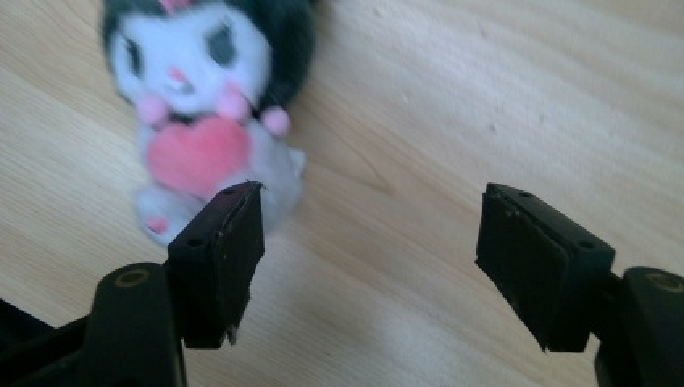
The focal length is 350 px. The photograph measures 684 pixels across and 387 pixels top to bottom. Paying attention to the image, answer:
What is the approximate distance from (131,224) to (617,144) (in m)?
0.22

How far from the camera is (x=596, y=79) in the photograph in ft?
0.51

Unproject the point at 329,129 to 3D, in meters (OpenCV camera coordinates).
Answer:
(-0.005, -0.028, 0.154)

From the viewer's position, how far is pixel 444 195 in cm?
15.7

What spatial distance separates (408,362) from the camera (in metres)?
0.16

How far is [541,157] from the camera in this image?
15.7 cm

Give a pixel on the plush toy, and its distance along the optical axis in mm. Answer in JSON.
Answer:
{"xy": [200, 104], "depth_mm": 111}

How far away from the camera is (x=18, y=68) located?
5.90 inches

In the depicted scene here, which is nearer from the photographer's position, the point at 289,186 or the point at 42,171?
the point at 289,186

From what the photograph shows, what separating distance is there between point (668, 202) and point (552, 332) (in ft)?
0.46

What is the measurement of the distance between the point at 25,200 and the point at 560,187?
239 millimetres

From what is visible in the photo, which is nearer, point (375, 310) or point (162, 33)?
point (162, 33)

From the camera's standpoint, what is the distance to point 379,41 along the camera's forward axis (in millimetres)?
151

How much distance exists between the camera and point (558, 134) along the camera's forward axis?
0.16m

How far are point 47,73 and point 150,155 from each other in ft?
0.29

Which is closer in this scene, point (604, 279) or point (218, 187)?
point (604, 279)

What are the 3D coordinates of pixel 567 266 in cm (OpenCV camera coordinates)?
(4.2, 1.4, 6.6)

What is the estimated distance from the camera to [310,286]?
6.28 inches
